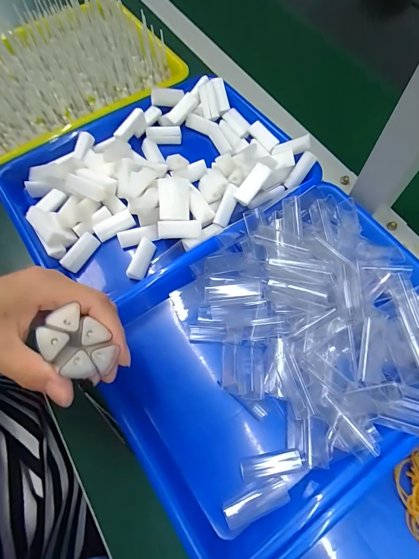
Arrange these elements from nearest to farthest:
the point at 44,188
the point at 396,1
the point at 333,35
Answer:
1. the point at 44,188
2. the point at 396,1
3. the point at 333,35

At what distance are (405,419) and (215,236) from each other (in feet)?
0.794

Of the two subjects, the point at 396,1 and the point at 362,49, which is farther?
the point at 362,49

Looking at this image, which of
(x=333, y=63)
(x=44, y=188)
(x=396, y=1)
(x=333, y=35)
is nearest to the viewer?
(x=44, y=188)

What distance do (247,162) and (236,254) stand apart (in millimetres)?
111

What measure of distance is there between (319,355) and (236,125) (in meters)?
0.318

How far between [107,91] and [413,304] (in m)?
0.463

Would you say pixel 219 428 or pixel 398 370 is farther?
pixel 219 428

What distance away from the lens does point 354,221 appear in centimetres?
33.6

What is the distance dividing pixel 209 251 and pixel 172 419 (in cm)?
17.3

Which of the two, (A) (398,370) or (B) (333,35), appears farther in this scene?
(B) (333,35)

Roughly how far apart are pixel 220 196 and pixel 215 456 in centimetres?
27.1

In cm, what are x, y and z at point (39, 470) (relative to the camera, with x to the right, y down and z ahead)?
(-16.9, 19.3, 30.2)

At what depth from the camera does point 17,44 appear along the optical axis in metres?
0.435

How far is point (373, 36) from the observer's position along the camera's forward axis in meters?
1.177

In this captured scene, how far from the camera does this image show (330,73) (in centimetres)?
135.4

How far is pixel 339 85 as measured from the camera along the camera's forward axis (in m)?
1.406

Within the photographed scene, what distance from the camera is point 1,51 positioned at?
43.1 centimetres

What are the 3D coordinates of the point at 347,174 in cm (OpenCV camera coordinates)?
(18.1, -13.6, 38.9)

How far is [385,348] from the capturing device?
0.838 feet

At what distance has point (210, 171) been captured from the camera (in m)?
0.375

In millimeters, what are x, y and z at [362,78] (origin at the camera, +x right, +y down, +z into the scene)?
(687, -896, 1358)

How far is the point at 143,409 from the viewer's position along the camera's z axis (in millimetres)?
290
